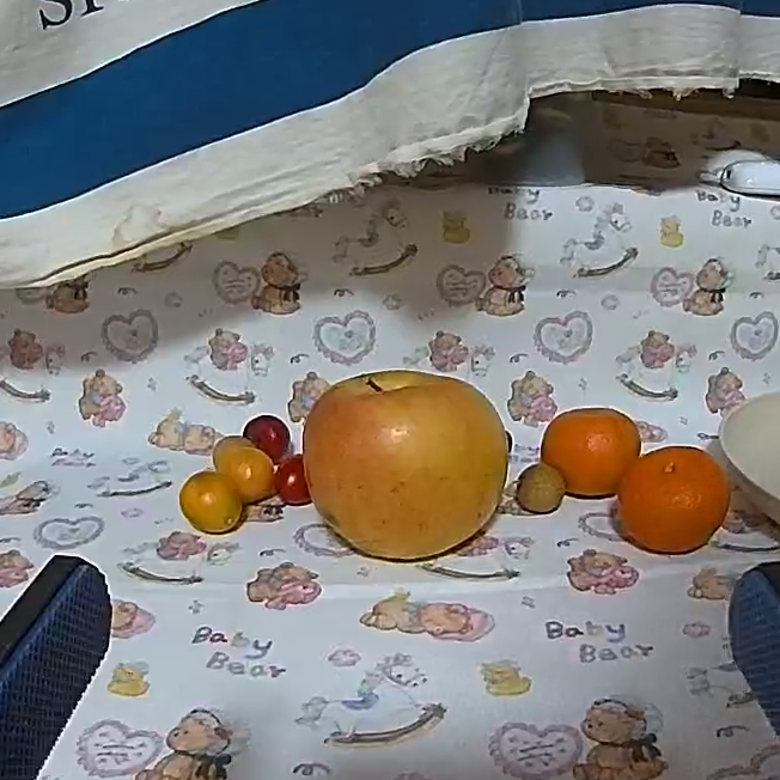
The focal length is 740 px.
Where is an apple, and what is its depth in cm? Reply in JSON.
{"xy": [406, 467], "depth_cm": 28.5}
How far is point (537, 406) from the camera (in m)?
0.45
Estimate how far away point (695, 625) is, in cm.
25.6
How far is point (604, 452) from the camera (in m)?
0.34
